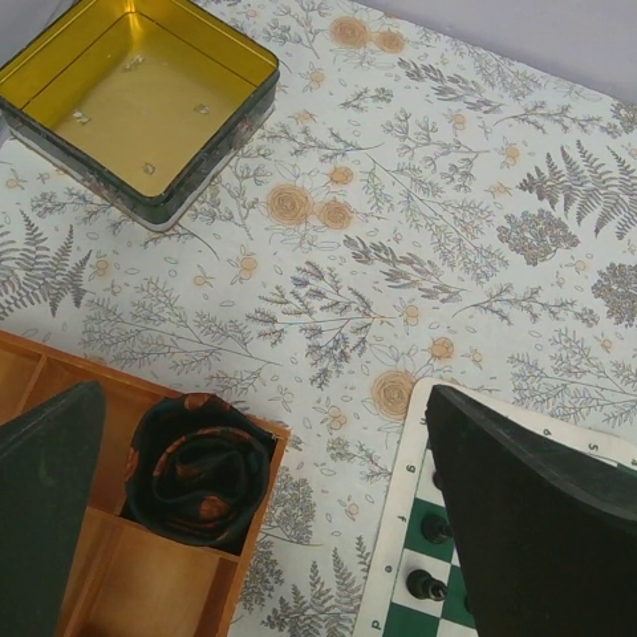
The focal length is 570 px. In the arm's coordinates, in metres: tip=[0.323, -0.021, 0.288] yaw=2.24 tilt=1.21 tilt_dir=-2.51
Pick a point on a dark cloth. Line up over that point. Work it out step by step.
Dark cloth: pixel (197, 470)
Where the gripper would land: (236, 470)
Error right in the image ≈ -0.025 m
Error up in the image ≈ 0.001 m
Image right, in the arm's axes = (cos(yaw), sin(yaw)) = (cos(2.24), sin(2.24)) = (-0.620, 0.784)
Image up, in the arm's axes = (-sin(yaw), cos(yaw)) = (-0.784, -0.620)
Move = error right × image right + error up × image up = -0.025 × (-0.620, 0.784) + 0.001 × (-0.784, -0.620) = (0.015, -0.020) m
New position = tip + move = (0.323, -0.021) + (0.015, -0.020) = (0.338, -0.041) m
Length of the move = √(0.015² + (-0.020)²) = 0.025 m
Lined up already (within 0.02 m)? 0.025 ≥ 0.02, so no
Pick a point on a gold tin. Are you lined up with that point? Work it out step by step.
Gold tin: pixel (134, 93)
Where the gripper would land: (236, 470)
Error right in the image ≈ -0.097 m
Error up in the image ≈ 0.328 m
Image right, in the arm's axes = (cos(yaw), sin(yaw)) = (cos(2.24), sin(2.24)) = (-0.620, 0.784)
Image up, in the arm's axes = (-sin(yaw), cos(yaw)) = (-0.784, -0.620)
Move = error right × image right + error up × image up = -0.097 × (-0.620, 0.784) + 0.328 × (-0.784, -0.620) = (-0.197, -0.279) m
New position = tip + move = (0.323, -0.021) + (-0.197, -0.279) = (0.126, -0.300) m
Length of the move = √((-0.197)² + (-0.279)²) = 0.342 m
Lined up (within 0.02 m)? 0.342 ≥ 0.02, so no
